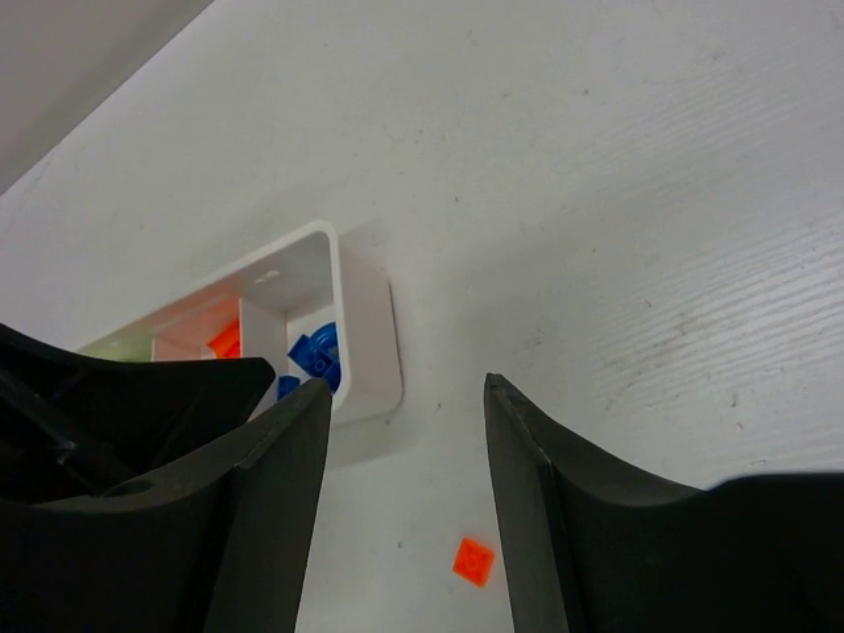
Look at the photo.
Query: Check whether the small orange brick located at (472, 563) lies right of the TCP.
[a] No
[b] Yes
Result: [b]
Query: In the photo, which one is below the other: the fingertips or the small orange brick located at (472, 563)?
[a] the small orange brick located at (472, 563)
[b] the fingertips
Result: [a]
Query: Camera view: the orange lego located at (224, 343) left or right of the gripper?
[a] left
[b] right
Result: [a]
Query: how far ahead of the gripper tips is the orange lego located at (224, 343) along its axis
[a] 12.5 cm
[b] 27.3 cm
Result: [a]
